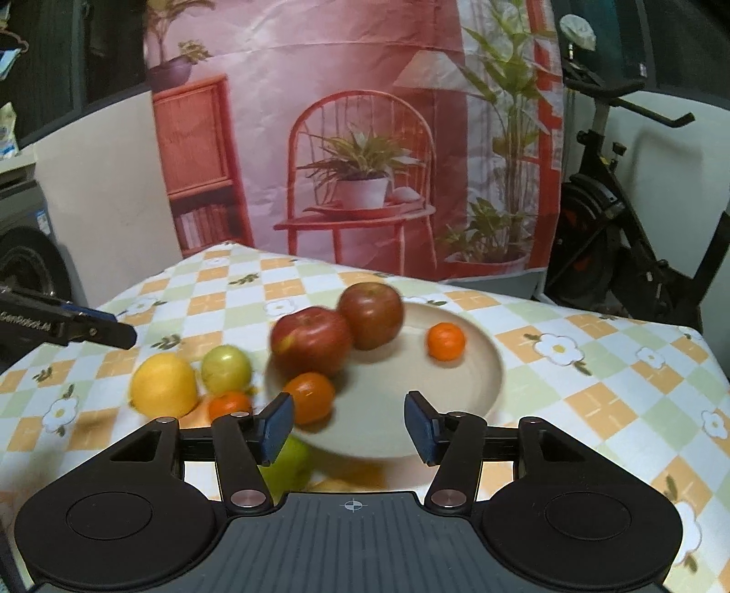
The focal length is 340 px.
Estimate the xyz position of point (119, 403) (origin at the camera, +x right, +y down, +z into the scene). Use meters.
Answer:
(-0.226, 0.084, 0.273)

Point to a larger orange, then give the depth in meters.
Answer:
(309, 397), 0.232 meters

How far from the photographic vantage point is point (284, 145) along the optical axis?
2.528 feet

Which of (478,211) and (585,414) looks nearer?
(585,414)

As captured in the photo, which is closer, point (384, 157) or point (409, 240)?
point (384, 157)

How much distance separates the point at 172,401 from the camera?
0.772ft

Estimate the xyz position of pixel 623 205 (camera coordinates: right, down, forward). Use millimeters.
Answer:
(886, -364, 788)

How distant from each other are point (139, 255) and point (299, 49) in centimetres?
90.7

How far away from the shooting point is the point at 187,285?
498mm

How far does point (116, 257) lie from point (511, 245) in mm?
1441

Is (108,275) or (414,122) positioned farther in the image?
(108,275)

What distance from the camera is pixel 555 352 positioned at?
293mm

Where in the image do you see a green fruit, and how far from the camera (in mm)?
[288, 463], 179 mm

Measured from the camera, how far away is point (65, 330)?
14.4 cm

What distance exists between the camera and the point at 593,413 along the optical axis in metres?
0.220

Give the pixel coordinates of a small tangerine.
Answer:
(446, 341)

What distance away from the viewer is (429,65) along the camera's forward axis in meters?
0.715

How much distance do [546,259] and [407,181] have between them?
0.633 m

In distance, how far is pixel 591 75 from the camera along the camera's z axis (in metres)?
0.740

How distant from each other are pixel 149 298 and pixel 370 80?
2.398 ft
